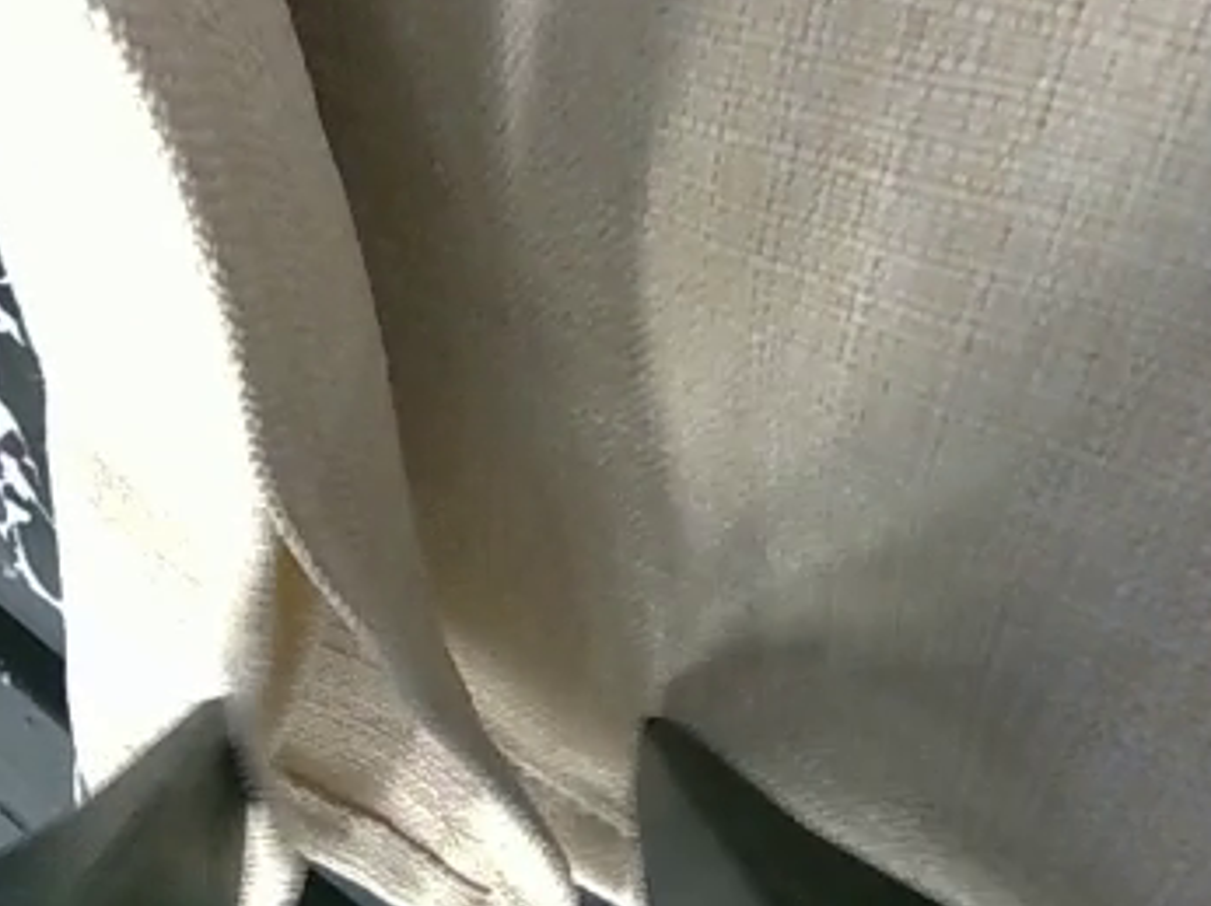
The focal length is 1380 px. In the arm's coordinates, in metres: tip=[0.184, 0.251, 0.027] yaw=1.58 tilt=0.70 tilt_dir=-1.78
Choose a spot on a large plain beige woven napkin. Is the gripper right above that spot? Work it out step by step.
Large plain beige woven napkin: pixel (845, 243)
Going straight down, the gripper lands at: (453, 719)
Offset right in the image ≈ 0.028 m
Offset up in the image ≈ 0.062 m
Image right, in the arm's axes = (cos(yaw), sin(yaw)) = (cos(1.58), sin(1.58)) = (-0.009, 1.000)
Image up, in the arm's axes = (-sin(yaw), cos(yaw)) = (-1.000, -0.009)
Move = offset right × image right + offset up × image up = 0.028 × (-0.009, 1.000) + 0.062 × (-1.000, -0.009) = (-0.062, 0.027) m
New position = tip + move = (0.184, 0.251) + (-0.062, 0.027) = (0.122, 0.278) m
Length of the move = √((-0.062)² + 0.027²) = 0.068 m
Lined up (within 0.02 m)? 0.068 ≥ 0.02, so no
